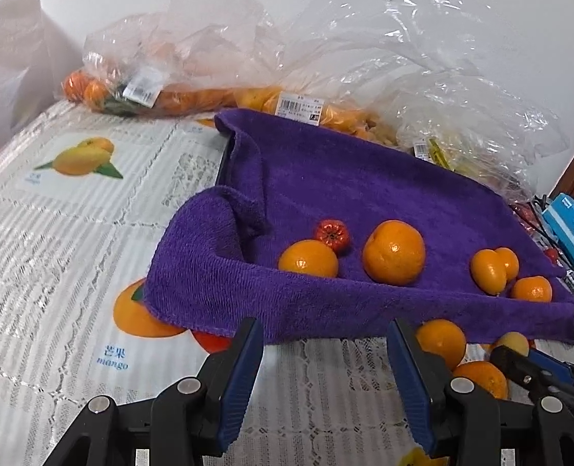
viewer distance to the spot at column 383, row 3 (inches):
8
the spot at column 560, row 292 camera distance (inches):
9
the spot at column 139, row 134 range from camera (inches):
11
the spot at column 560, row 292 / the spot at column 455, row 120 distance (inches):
9
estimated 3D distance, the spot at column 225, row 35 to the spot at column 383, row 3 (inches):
6
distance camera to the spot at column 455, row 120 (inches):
13
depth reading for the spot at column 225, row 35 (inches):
10
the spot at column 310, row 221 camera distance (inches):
10
